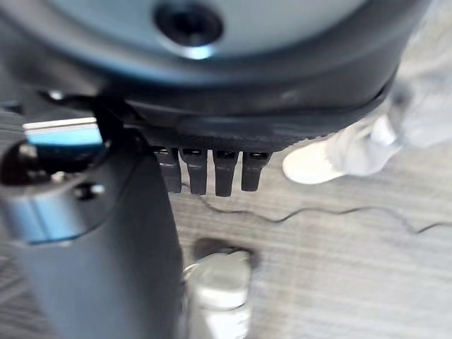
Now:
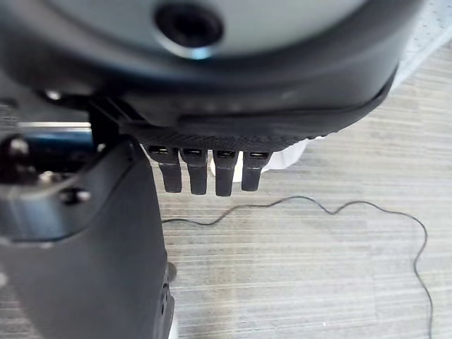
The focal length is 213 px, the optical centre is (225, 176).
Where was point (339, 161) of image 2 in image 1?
[428, 176]
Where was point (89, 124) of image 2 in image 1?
moved
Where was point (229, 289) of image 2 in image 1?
[287, 292]
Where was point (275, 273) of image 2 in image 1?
[340, 287]
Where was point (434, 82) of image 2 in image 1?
out of view
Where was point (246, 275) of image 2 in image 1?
[307, 282]
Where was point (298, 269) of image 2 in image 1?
[367, 288]
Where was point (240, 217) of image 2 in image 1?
[307, 220]
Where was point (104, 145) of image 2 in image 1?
on the gripper
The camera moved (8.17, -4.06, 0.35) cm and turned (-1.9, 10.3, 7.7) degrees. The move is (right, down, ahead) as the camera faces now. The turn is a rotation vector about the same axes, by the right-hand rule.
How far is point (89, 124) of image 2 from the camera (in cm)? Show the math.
In image 1: it moved, so can't triangulate
Estimated depth ≈ 5.2 cm
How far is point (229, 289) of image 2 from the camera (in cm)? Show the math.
In image 1: (287, 292)
Lens distortion: small
With the camera's turn undone = (287, 292) rotated by (1.9, -10.3, -7.7) degrees = (260, 272)
Parallax in x = 260 - 229 = 31 px
Pixels from centre = 260 - 225 = 35 px
Depth = (focal length · move right - pixels from centre · move ahead) / parallax = (213 · 8.17 - 35 · 0.35) / 31 = (1740.21 - 12.25) / 31 = 1727.96 / 31 = 55.7 cm
